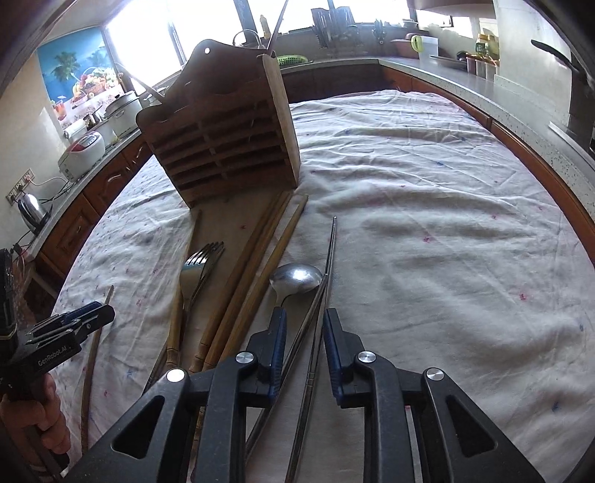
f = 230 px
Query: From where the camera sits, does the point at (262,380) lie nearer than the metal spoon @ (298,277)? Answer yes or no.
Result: Yes.
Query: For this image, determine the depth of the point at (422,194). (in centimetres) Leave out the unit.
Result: 18.3
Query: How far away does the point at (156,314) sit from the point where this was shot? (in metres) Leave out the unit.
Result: 0.163
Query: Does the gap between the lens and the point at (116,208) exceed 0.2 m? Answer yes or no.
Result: Yes.
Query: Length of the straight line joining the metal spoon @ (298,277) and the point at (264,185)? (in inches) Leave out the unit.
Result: 4.9
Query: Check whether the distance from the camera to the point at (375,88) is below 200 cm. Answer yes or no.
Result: Yes.
